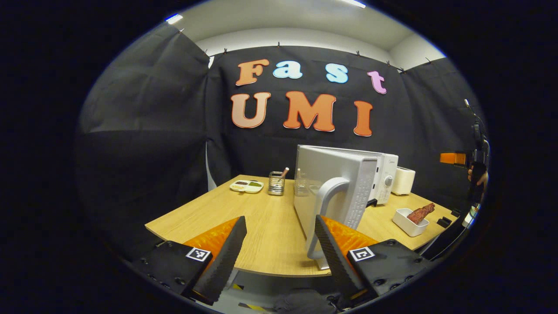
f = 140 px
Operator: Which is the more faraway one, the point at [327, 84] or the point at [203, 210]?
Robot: point at [327, 84]
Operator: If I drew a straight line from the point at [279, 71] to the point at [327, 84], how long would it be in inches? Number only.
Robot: 15.4
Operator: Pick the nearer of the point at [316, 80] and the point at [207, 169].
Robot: point at [316, 80]
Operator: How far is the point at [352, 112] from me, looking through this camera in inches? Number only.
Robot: 34.5
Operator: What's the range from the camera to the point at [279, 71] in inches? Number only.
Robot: 35.2
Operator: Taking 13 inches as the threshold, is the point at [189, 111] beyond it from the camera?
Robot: Yes
